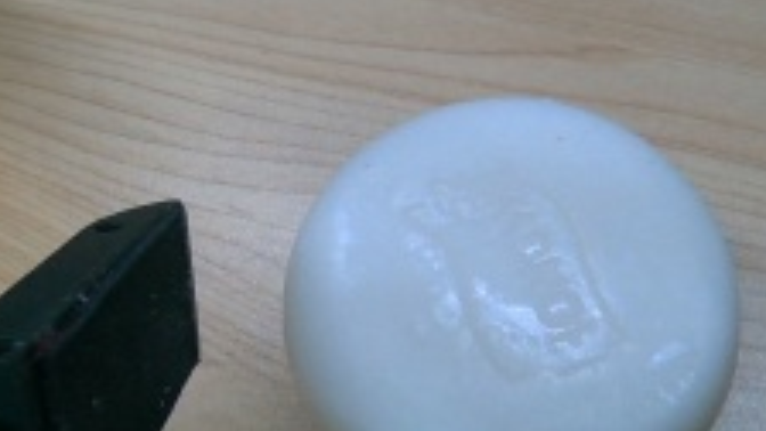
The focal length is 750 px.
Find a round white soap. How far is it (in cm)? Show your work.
Location: (511, 289)
Opposite edges: (285, 324), (733, 324)
Size in the image = 733 - 285 = 448 px
Physical size ≈ 6.1 cm
Distance from the camera = focal length * physical size / size in the image = 750 * 6.1 / 448 = 10.2 cm
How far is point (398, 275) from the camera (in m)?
0.102
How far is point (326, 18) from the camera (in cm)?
17.8
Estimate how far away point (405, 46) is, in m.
0.172
